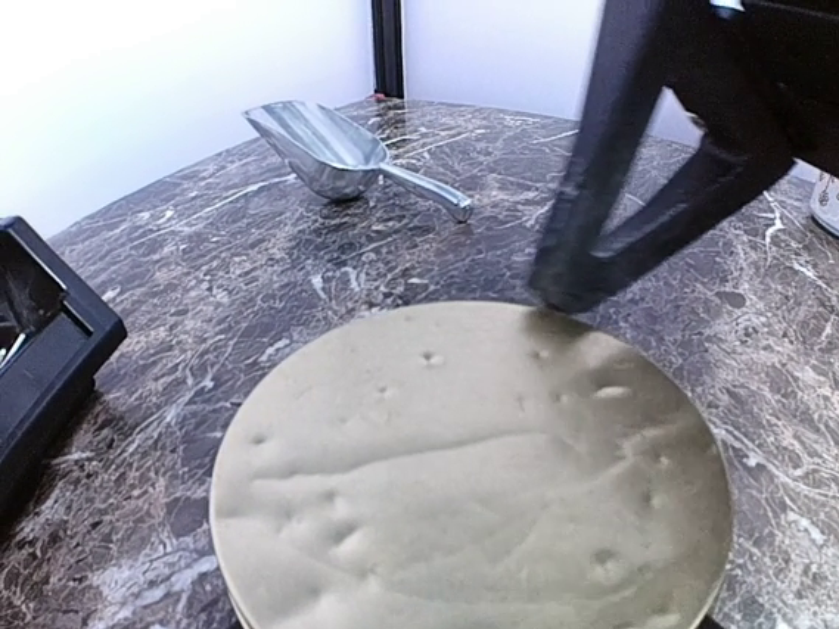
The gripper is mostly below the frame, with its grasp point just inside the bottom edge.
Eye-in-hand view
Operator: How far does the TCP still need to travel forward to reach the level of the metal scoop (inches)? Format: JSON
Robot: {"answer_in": 10.6}
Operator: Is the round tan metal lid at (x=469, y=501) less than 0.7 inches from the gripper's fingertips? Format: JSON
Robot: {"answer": false}
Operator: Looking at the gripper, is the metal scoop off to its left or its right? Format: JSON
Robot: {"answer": "left"}
